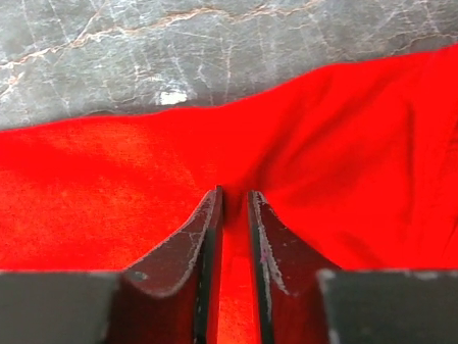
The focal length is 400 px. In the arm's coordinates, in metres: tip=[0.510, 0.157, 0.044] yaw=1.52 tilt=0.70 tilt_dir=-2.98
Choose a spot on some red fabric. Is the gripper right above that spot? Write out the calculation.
Red fabric: pixel (408, 160)
Where the gripper would land: (241, 187)
Offset right in the image ≈ 0.064 m
Offset up in the image ≈ 0.013 m
Image right, in the arm's axes = (cos(yaw), sin(yaw)) = (cos(1.52), sin(1.52)) = (0.051, 0.999)
Image up, in the arm's axes = (-sin(yaw), cos(yaw)) = (-0.999, 0.051)
Move = offset right × image right + offset up × image up = 0.064 × (0.051, 0.999) + 0.013 × (-0.999, 0.051) = (-0.010, 0.065) m
New position = tip + move = (0.510, 0.157) + (-0.010, 0.065) = (0.500, 0.222) m
Length of the move = √((-0.010)² + 0.065²) = 0.066 m
Lined up (within 0.02 m)? 0.066 ≥ 0.02, so no
